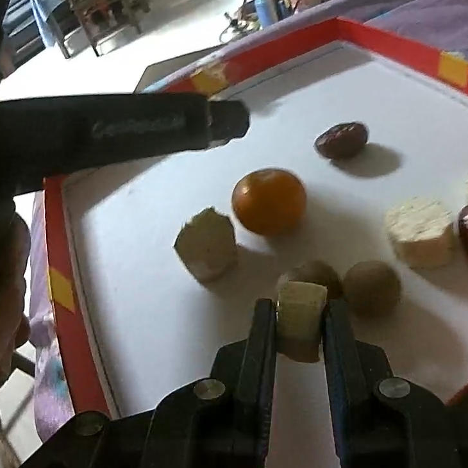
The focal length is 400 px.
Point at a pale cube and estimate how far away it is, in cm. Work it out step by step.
Position in the image: (302, 317)
Edge pixels: (302, 281), (302, 363)
Size in pixels = 363 − 281 = 82 px
True size ≈ 2.6 cm
Distance from the camera = focal length × true size ÷ size in pixels = 400 × 2.6 ÷ 82 = 12.7 cm
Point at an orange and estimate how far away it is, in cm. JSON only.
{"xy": [269, 201], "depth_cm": 16.7}
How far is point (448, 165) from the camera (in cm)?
19.8
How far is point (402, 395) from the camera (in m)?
0.076
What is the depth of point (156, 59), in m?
2.235
